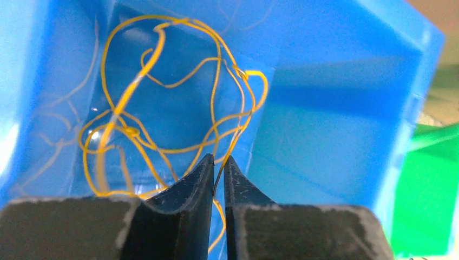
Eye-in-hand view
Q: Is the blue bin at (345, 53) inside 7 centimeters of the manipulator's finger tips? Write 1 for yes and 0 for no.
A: 0
